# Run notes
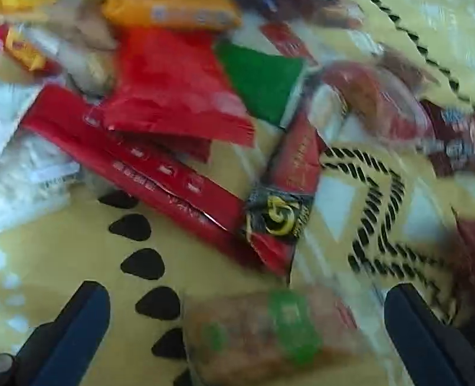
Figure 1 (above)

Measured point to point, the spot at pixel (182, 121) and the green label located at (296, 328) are 98 mm apart.
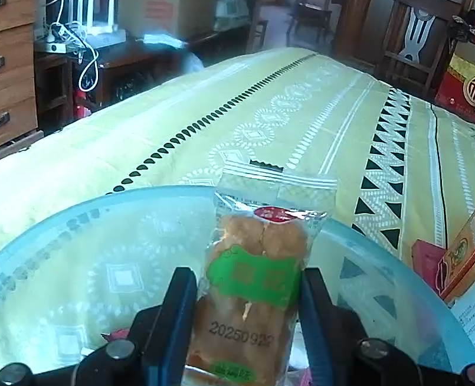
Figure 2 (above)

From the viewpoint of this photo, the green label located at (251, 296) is 110 mm away.
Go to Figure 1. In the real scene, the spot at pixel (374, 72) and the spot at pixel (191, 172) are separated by 157 mm, point to point.
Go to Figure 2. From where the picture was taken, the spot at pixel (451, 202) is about 622 mm away.
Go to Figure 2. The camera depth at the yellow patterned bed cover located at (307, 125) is 718 mm.
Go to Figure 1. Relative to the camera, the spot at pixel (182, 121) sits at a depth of 152 mm.
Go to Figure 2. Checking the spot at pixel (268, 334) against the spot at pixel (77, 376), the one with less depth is the spot at pixel (77, 376).
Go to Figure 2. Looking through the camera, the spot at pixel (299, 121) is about 729 mm away.
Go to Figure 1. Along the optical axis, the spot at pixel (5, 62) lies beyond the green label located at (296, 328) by 46 mm.
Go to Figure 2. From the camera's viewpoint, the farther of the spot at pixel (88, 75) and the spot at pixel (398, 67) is the spot at pixel (398, 67).
